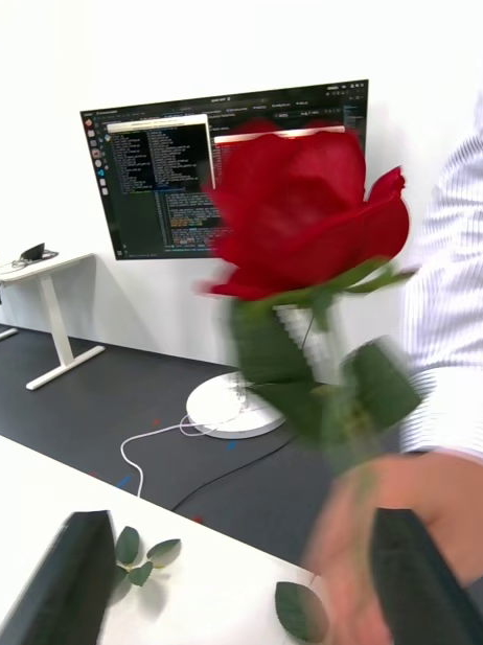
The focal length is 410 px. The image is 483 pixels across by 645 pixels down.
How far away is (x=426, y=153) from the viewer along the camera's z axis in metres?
1.51

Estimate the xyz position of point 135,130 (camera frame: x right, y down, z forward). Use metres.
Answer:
(-0.418, -0.760, 1.598)

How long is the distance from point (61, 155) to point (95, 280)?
778mm

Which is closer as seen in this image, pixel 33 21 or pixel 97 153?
pixel 97 153

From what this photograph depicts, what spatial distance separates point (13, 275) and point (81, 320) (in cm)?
75.2

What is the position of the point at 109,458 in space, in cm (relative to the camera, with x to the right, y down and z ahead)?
(-58.7, 60.4, 181.1)

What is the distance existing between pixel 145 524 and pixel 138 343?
2.25 meters

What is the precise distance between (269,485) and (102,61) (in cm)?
208.3

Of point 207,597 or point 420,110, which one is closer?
point 207,597

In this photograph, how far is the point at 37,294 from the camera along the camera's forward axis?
308.3 centimetres

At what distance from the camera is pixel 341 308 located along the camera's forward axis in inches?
75.38

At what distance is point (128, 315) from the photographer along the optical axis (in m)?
2.66

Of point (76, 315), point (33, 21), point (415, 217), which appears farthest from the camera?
point (76, 315)

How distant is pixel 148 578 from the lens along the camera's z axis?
0.47 m

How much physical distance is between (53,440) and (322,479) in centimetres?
128.0

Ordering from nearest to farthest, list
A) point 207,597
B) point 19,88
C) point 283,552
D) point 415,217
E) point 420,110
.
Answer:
1. point 207,597
2. point 283,552
3. point 420,110
4. point 415,217
5. point 19,88

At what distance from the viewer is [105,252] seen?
2.51m

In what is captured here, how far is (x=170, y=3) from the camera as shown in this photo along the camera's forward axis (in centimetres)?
169.6

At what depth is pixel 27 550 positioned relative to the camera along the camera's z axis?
520 mm

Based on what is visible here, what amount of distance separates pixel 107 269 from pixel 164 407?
994 millimetres

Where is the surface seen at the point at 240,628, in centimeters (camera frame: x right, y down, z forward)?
(-0.1, 30.6, 40.9)

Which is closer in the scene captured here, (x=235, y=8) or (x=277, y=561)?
(x=277, y=561)

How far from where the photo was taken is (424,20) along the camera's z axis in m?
1.36
